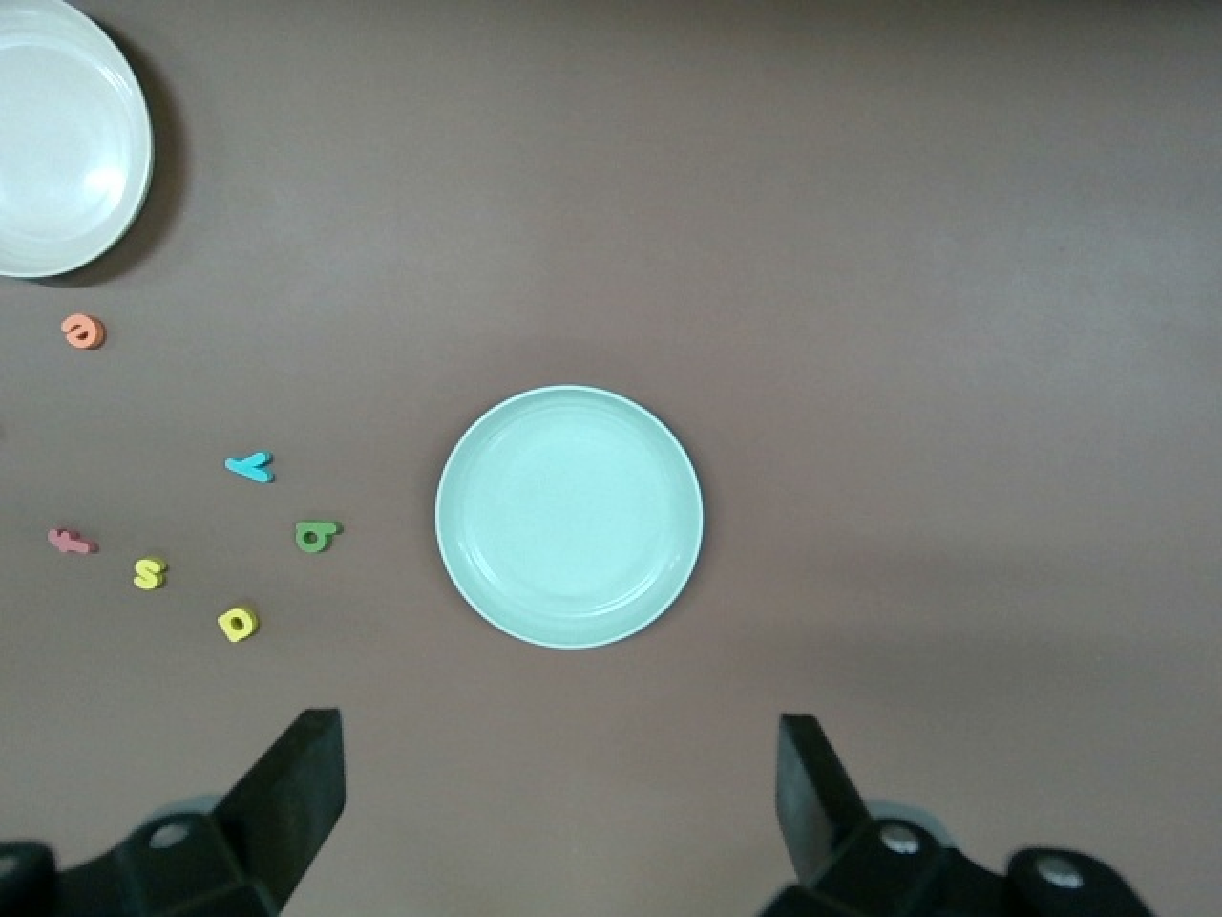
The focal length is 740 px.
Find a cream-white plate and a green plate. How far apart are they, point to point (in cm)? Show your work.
Cream-white plate: at (60, 136), depth ≈ 54.4 cm
Green plate: at (569, 518), depth ≈ 56.6 cm
Difference across the image ≈ 47.3 cm
Depth difference = 56.6 - 54.4 = 2.2 cm
Straight-line distance = √(difference across the image² + depth difference²) = √(47.3² + 2.2²) = 47.4 cm
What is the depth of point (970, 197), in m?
0.530
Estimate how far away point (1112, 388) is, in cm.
54.2
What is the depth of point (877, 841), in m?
0.104
